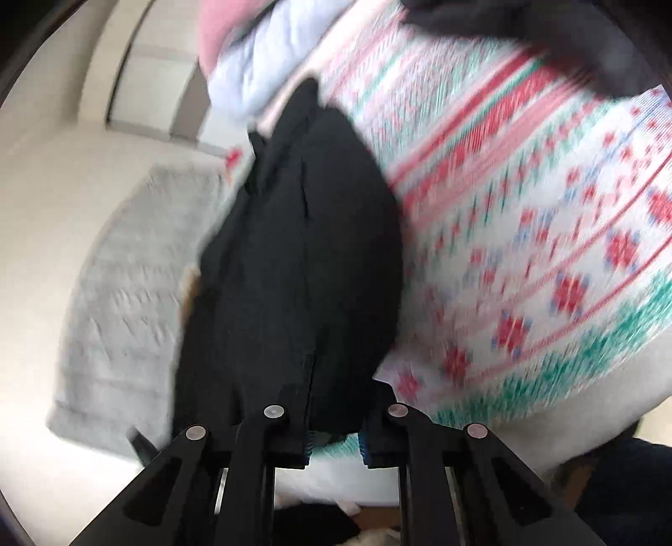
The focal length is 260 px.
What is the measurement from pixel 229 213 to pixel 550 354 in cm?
61.2

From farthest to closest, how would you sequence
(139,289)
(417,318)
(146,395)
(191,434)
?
(139,289), (146,395), (417,318), (191,434)

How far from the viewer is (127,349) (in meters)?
0.721

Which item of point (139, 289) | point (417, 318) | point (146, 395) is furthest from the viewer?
point (139, 289)

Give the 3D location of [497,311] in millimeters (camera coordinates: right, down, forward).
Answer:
(76, 10, 106)

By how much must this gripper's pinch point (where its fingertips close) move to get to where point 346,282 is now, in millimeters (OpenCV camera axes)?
(3, -41, 17)

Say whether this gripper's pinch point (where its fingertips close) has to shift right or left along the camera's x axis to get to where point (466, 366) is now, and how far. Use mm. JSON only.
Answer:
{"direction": "right", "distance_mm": 66}

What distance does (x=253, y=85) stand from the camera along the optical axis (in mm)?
421

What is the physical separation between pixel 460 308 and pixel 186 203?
62.82 inches

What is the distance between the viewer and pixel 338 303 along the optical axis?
0.144 metres

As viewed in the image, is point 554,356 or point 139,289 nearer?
point 554,356

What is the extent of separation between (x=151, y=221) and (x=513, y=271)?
1528 mm

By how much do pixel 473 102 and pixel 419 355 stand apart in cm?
15.6

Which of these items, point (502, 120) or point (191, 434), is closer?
point (191, 434)

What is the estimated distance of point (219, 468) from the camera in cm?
6.4

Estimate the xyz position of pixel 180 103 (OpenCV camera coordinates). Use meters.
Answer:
(-1.380, -1.628, 1.467)

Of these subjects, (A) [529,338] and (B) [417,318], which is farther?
(B) [417,318]

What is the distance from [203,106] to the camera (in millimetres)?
1573

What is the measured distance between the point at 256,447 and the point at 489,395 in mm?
107

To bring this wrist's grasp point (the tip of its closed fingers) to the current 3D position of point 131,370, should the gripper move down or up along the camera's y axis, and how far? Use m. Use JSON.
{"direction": "down", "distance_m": 0.262}

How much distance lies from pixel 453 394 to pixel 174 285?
1175 millimetres

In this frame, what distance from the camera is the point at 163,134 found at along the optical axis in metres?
1.620

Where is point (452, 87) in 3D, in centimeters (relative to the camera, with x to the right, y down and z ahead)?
(7.4, -13.1, 11.5)

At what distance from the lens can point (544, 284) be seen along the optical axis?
3.28 inches

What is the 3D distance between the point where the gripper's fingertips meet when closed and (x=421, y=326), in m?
0.053

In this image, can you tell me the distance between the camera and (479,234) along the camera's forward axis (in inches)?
4.50

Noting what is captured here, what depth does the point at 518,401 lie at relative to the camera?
3.50 inches
